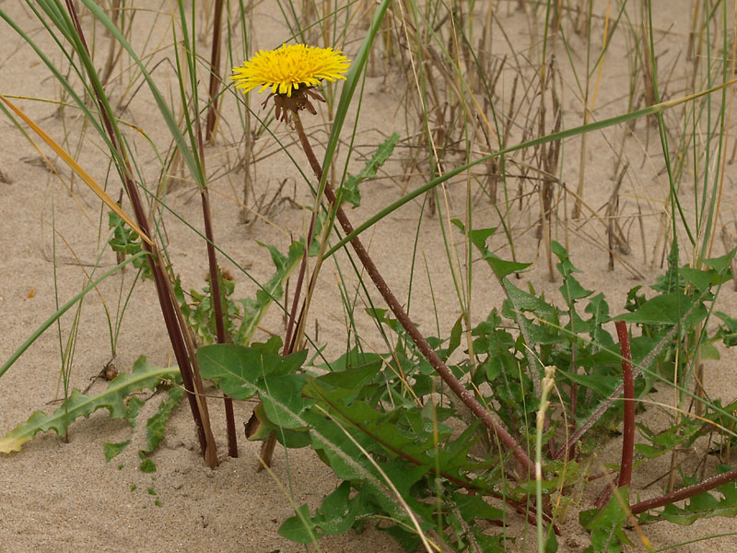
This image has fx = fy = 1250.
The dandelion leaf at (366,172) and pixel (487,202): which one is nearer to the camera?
Should be the dandelion leaf at (366,172).
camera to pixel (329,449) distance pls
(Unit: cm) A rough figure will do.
39 cm, roughly.
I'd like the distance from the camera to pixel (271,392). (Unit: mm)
400 mm.
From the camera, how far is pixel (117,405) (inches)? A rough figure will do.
Roughly 18 in from the viewpoint.
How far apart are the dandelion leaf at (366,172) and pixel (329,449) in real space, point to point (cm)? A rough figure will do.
14 cm or so.
